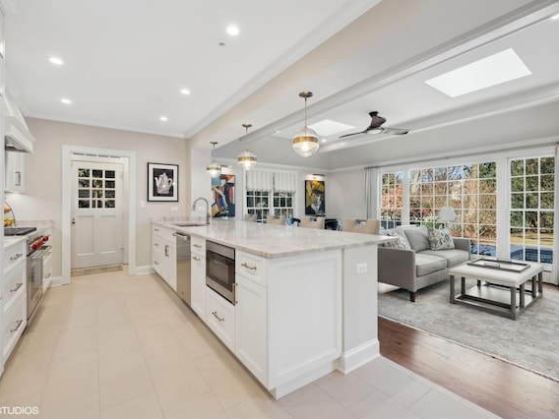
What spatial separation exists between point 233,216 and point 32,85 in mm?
4187

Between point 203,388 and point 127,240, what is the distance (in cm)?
455

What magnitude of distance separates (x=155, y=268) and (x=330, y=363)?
363cm

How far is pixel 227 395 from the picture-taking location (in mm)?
1712

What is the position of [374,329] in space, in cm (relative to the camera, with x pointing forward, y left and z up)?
(223, -78, -99)

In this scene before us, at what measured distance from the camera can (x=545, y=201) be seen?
467 cm

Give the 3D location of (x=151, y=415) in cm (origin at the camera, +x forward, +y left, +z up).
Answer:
(154, 75, -120)

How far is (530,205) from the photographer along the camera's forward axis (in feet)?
15.8

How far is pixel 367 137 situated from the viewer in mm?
5930

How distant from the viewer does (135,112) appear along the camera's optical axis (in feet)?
13.4

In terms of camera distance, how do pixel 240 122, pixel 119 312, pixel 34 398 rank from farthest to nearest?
pixel 240 122 > pixel 119 312 > pixel 34 398

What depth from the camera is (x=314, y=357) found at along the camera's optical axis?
185 centimetres

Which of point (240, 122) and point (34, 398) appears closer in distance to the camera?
point (34, 398)

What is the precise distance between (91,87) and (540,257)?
7301 mm

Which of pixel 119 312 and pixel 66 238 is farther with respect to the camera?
pixel 66 238

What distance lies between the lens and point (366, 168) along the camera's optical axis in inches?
284

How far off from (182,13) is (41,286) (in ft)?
11.0

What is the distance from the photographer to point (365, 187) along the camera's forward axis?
23.7 feet

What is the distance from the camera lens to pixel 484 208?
5383 mm

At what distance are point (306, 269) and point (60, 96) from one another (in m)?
3.97

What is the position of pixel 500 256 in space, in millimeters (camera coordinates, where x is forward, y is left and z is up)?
(5068, -4082, -866)

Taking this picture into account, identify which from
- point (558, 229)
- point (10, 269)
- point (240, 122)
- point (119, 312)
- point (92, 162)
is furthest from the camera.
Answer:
point (92, 162)
